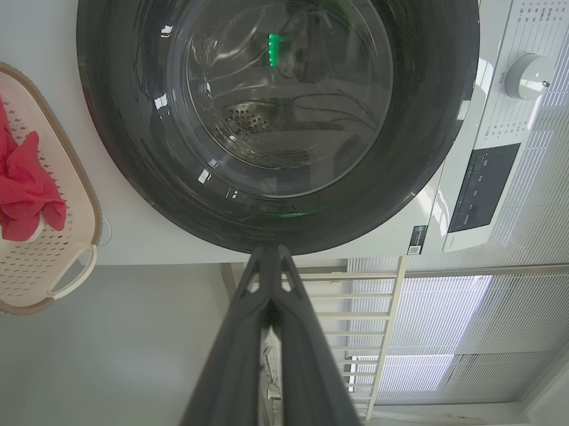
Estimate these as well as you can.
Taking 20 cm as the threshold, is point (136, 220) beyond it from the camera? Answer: yes
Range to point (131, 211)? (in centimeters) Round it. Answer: 49 cm
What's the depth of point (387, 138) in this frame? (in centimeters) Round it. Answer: 39 cm
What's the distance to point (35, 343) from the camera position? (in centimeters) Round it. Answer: 49 cm
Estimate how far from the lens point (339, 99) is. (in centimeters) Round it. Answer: 41 cm
